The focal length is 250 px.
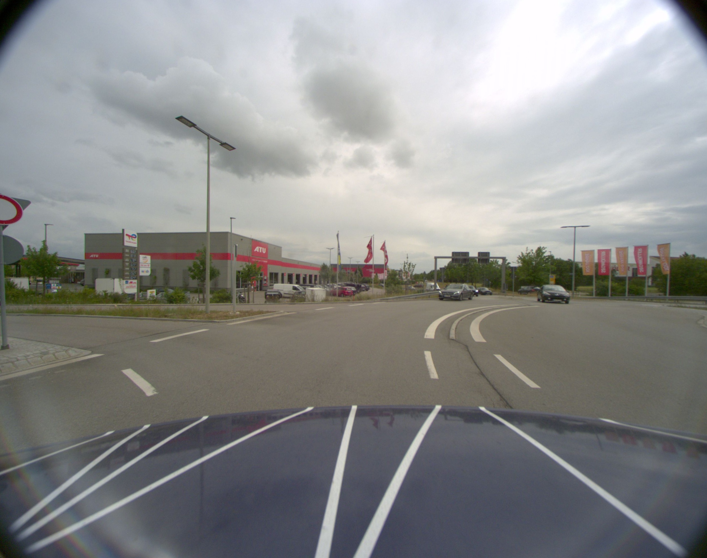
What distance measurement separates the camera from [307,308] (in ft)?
49.6

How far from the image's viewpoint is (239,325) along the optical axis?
9.17 meters

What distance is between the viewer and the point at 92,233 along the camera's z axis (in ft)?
130

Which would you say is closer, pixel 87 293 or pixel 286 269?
pixel 87 293

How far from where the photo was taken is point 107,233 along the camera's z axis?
38993 millimetres

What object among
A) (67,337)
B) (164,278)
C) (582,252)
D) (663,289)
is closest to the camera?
(67,337)

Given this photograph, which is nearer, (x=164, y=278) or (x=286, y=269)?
(x=164, y=278)

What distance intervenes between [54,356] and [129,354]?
114 cm

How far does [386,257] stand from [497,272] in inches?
2063

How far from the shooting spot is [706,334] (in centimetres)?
786

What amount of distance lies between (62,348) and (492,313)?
16089 millimetres

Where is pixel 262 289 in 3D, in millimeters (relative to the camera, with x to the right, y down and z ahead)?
(-17441, 1517, 46939)

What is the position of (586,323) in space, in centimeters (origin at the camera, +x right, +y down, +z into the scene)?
(930, 167, 995)

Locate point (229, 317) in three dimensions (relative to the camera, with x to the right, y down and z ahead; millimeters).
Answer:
(-5385, 1513, 10684)

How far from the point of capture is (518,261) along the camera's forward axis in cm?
5548

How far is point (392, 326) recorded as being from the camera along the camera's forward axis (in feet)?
29.4

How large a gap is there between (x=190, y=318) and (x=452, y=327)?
10.7 meters

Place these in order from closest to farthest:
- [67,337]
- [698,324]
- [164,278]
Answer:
[67,337] → [698,324] → [164,278]

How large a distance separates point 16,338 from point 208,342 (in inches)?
261

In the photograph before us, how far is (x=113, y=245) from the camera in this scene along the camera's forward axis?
3888cm

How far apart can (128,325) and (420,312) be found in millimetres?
12634

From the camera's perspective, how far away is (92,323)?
33.6 feet

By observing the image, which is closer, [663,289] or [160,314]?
[160,314]
